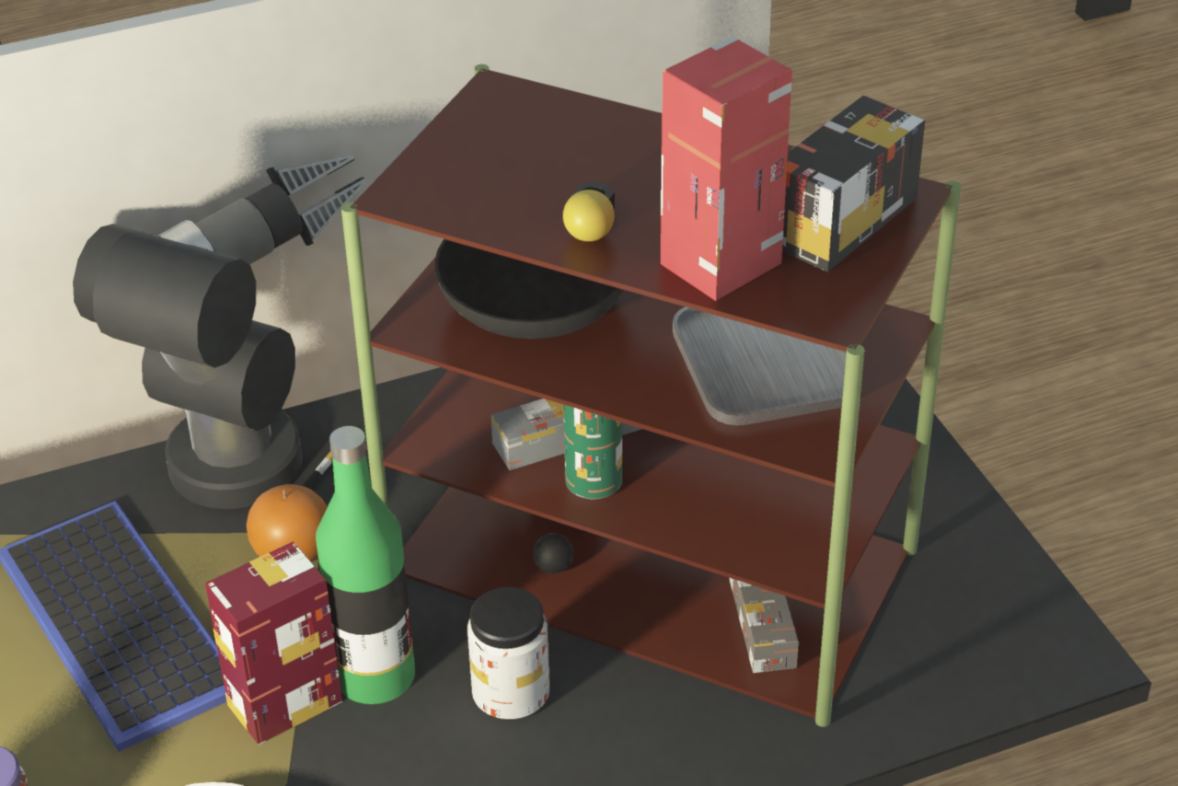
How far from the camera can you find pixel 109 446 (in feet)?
8.120

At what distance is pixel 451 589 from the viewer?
82.70 inches

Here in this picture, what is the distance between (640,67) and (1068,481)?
107.1cm

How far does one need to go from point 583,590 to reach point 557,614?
0.133ft

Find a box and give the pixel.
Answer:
(849, 180)

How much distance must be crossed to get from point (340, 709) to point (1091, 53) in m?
2.516

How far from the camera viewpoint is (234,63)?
7.309 ft

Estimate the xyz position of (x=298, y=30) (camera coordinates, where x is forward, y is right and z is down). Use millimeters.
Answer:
(2233, -304, -379)

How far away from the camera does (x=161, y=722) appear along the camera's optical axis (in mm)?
1966

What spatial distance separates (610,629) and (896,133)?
57.9 centimetres

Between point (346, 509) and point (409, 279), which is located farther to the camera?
point (409, 279)

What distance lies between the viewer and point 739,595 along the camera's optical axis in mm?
2050

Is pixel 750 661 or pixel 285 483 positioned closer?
pixel 750 661

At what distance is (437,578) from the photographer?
211.2cm

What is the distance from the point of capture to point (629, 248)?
1.786m

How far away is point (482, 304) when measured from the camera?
1961mm

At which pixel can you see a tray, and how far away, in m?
[756, 369], 1.888 m

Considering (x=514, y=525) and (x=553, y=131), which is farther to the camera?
(x=514, y=525)

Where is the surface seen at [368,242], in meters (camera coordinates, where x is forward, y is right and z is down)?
(2.437, -0.252, -0.172)
